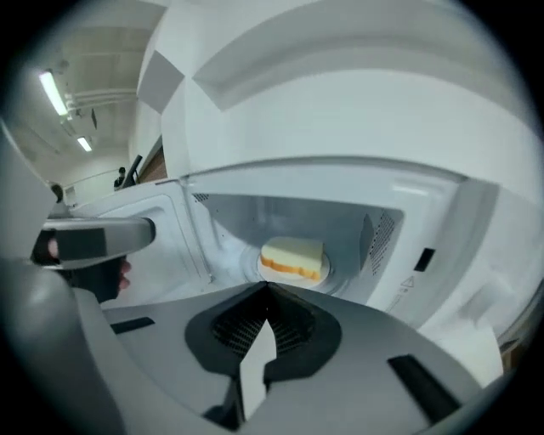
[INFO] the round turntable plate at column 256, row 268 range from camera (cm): 27
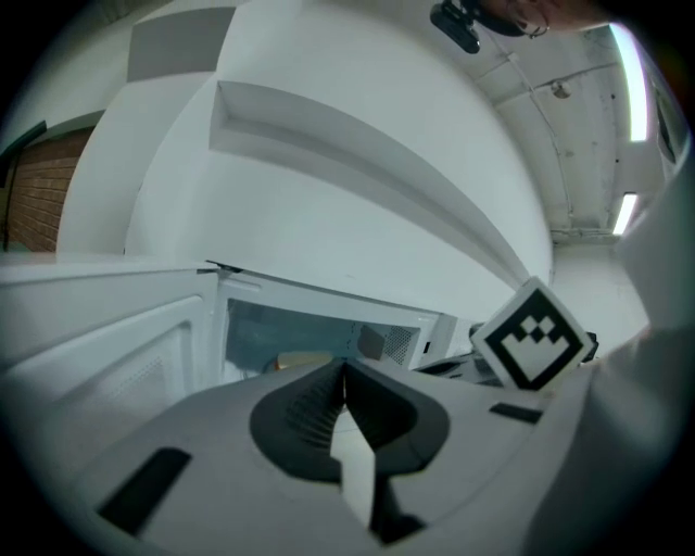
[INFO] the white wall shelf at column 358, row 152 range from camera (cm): 51
